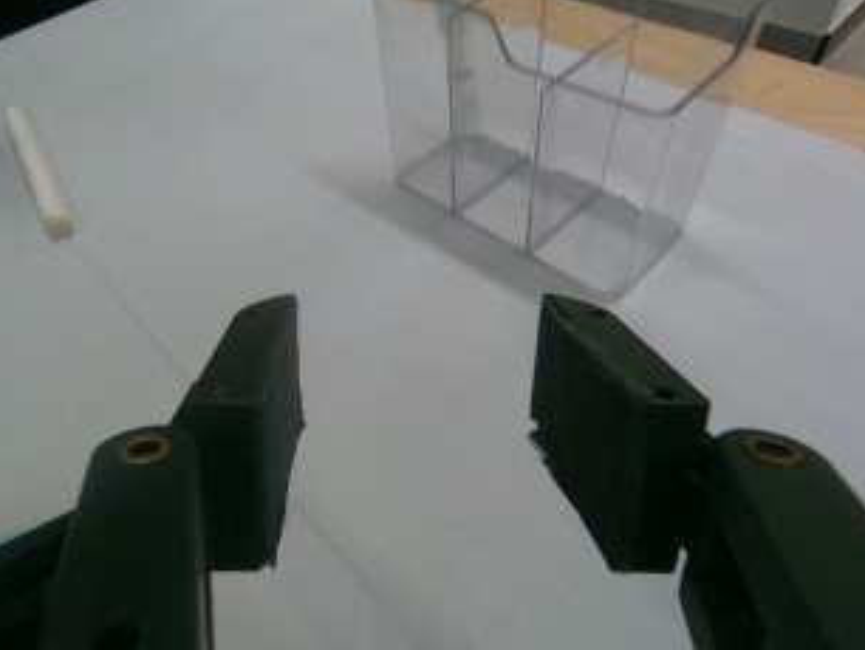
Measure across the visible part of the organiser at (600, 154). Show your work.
True size ~ 13.2 cm
Edge pixels: (391, 134), (716, 134)
Size in pixels = 716 - 391 = 325 px
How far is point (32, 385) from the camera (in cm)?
25.7
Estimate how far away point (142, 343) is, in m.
0.264
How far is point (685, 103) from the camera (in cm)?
18.3
